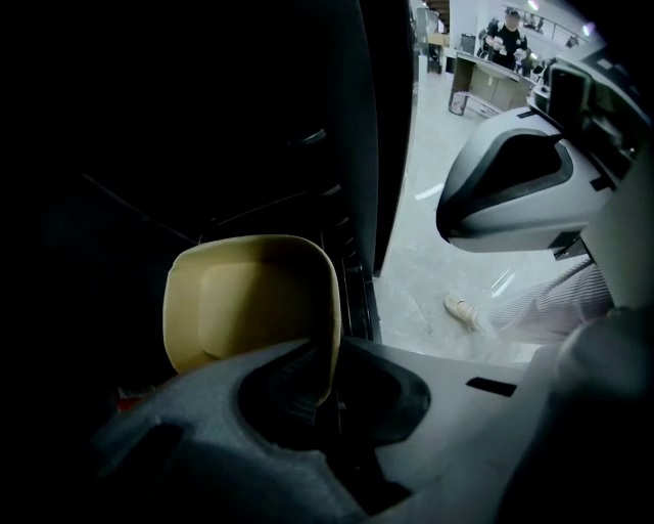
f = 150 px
<question>distance camera the container at pixel (250, 308)
No need to be exact.</question>
<answer>0.13 metres</answer>
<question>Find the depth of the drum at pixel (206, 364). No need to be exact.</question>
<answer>I'd need a view that shows the drum, and this one doesn't.</answer>
